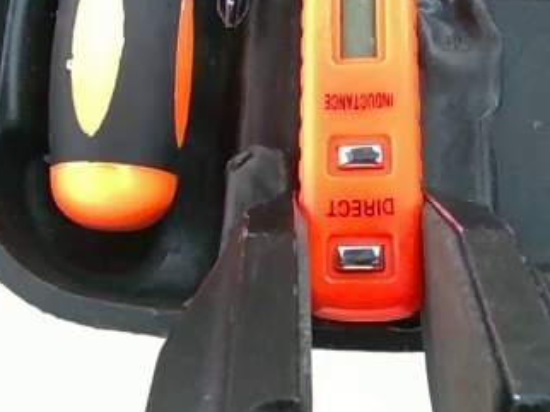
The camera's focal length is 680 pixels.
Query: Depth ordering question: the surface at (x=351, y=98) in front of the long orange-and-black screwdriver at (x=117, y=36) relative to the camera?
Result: Yes.
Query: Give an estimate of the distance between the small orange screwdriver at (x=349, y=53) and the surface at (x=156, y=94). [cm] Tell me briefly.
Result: Roughly 3.8 cm in a straight line.
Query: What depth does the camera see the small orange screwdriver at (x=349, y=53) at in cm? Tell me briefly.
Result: It's roughly 9.2 cm from the lens.
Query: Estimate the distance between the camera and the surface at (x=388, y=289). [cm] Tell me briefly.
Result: Roughly 8.7 cm.
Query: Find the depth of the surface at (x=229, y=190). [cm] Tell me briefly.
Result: Somewhere near 11.0 cm.
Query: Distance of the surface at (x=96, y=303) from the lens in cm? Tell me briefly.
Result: I'd say 10.4 cm.
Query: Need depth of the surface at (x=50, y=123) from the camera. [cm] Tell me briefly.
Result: The depth is 11.8 cm.
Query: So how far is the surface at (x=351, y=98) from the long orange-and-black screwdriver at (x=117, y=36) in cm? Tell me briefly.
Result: ~4.5 cm
